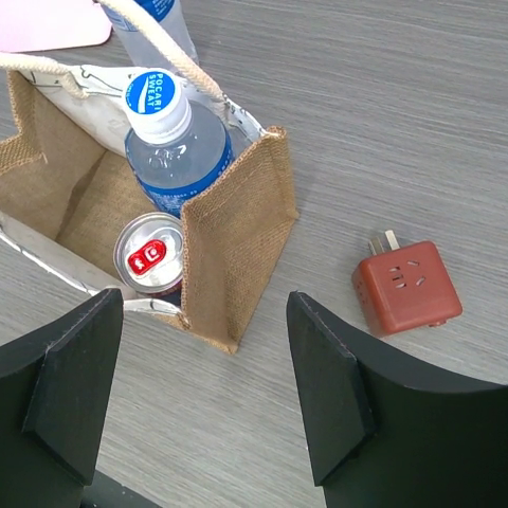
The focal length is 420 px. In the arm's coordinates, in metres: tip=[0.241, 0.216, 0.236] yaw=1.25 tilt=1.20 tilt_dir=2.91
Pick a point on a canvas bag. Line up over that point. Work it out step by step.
Canvas bag: at (53, 189)
Where the gripper would land: (263, 352)
Error right in the image ~ -0.163 m
Error up in the image ~ 0.128 m
Image right, in the arm's axes = (cos(yaw), sin(yaw)) = (cos(1.25), sin(1.25)) = (0.315, 0.949)
Image up, in the arm's axes = (-sin(yaw), cos(yaw)) = (-0.949, 0.315)
Move = error right * image right + error up * image up = -0.163 * (0.315, 0.949) + 0.128 * (-0.949, 0.315) = (-0.173, -0.114) m
Target = tip + move = (0.241, 0.216) + (-0.173, -0.114) = (0.068, 0.102) m
Length of the move = sqrt((-0.173)**2 + (-0.114)**2) = 0.207 m
Lined up before moving (within 0.02 m)? 0.207 >= 0.02, so no
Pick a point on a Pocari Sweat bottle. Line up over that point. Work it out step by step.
Pocari Sweat bottle: at (178, 143)
Where the gripper would land: (263, 352)
Error right in the image ~ -0.022 m
Error up in the image ~ 0.090 m
Image right, in the arm's axes = (cos(yaw), sin(yaw)) = (cos(1.25), sin(1.25)) = (0.315, 0.949)
Image up, in the arm's axes = (-sin(yaw), cos(yaw)) = (-0.949, 0.315)
Move = error right * image right + error up * image up = -0.022 * (0.315, 0.949) + 0.090 * (-0.949, 0.315) = (-0.092, 0.007) m
Target = tip + move = (0.241, 0.216) + (-0.092, 0.007) = (0.149, 0.223) m
Length of the move = sqrt((-0.092)**2 + 0.007**2) = 0.092 m
Lined up before moving (within 0.02 m)? 0.092 >= 0.02, so no
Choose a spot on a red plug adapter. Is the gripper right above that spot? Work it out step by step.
Red plug adapter: at (403, 286)
Where the gripper would land: (263, 352)
Error right in the image ~ 0.106 m
Error up in the image ~ 0.040 m
Image right, in the arm's axes = (cos(yaw), sin(yaw)) = (cos(1.25), sin(1.25)) = (0.315, 0.949)
Image up, in the arm's axes = (-sin(yaw), cos(yaw)) = (-0.949, 0.315)
Move = error right * image right + error up * image up = 0.106 * (0.315, 0.949) + 0.040 * (-0.949, 0.315) = (-0.005, 0.113) m
Target = tip + move = (0.241, 0.216) + (-0.005, 0.113) = (0.236, 0.329) m
Length of the move = sqrt((-0.005)**2 + 0.113**2) = 0.113 m
Lined up (within 0.02 m)? 0.113 >= 0.02, so no
